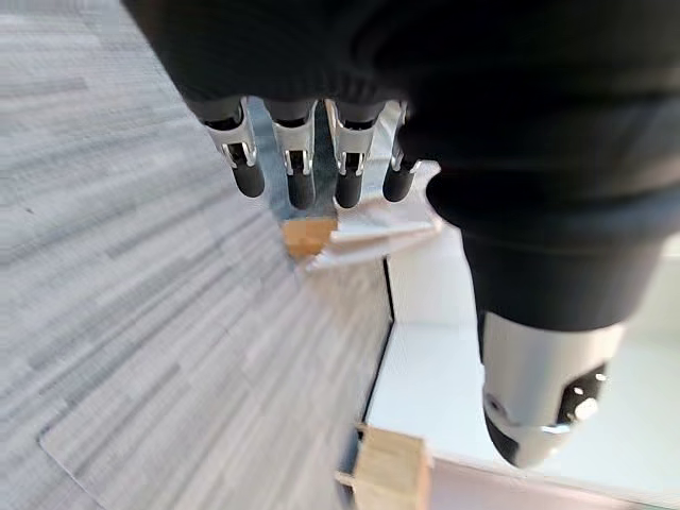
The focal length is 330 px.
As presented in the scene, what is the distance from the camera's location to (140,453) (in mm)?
695

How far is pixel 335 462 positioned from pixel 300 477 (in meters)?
0.329

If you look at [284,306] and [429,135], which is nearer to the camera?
[429,135]

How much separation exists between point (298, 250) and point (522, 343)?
1.124m

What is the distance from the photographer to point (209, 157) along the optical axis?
2.833ft

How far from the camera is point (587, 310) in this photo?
6.3cm

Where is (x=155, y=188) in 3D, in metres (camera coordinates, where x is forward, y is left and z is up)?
(0.722, 0.415, 0.185)

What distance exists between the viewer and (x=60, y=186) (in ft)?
1.844

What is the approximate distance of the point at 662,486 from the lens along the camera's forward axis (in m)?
1.383

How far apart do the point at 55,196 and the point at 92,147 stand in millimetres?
115

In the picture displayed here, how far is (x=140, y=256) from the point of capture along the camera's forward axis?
69.6cm

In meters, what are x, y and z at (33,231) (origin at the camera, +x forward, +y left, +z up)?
(0.532, 0.502, 0.069)

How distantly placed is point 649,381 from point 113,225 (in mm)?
2396

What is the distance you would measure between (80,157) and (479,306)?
0.748 metres

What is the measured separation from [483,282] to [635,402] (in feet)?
7.337

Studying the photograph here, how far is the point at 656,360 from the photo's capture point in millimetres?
1812

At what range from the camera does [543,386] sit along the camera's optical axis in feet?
0.247

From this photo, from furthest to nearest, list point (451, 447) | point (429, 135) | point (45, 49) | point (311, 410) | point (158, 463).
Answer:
point (451, 447)
point (311, 410)
point (158, 463)
point (45, 49)
point (429, 135)

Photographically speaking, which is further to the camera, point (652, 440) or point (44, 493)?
point (652, 440)

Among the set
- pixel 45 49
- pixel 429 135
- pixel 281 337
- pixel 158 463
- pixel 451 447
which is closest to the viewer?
pixel 429 135

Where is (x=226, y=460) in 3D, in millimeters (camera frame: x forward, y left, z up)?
(922, 333, -515)

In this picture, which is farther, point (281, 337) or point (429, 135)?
point (281, 337)

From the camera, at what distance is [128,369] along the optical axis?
67.1 cm
